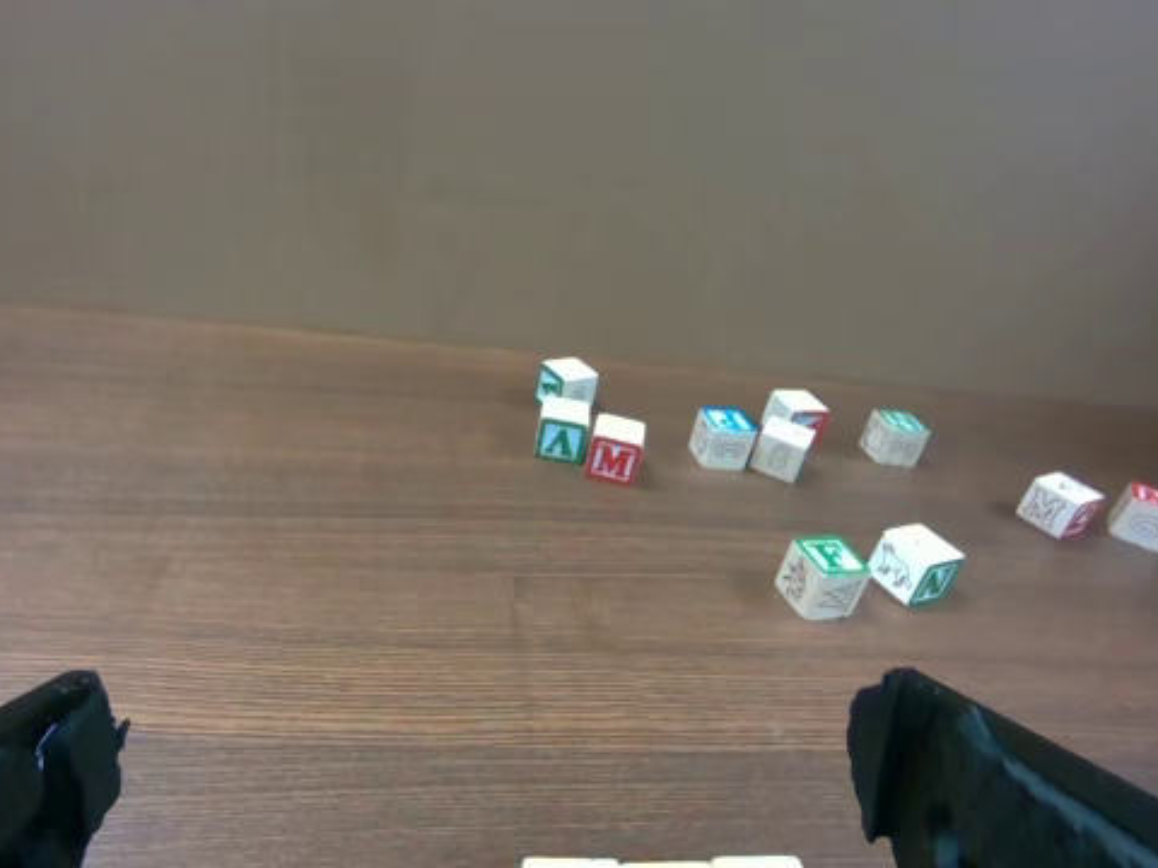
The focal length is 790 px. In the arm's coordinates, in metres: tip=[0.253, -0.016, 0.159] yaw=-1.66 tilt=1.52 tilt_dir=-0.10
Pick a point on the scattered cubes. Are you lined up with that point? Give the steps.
Scattered cubes: pixel (821, 575)
Going straight down, the gripper lands: below the picture
Error right in the picture ≈ 0.182 m
Error up in the picture ≈ 0.231 m
Picture right, in the arm's axes = (cos(yaw), sin(yaw)) = (cos(-1.66), sin(-1.66)) = (-0.089, -0.996)
Picture up, in the arm's axes = (-sin(yaw), cos(yaw)) = (0.996, -0.089)
Move = error right · picture right + error up · picture up = 0.182 · (-0.089, -0.996) + 0.231 · (0.996, -0.089) = (0.214, -0.202) m
Target = tip + move = (0.253, -0.016) + (0.214, -0.202) = (0.467, -0.218) m
Length of the move = √(0.214² + (-0.202)²) = 0.294 m
Lined up (within 0.02 m)? 0.294 ≥ 0.02, so no
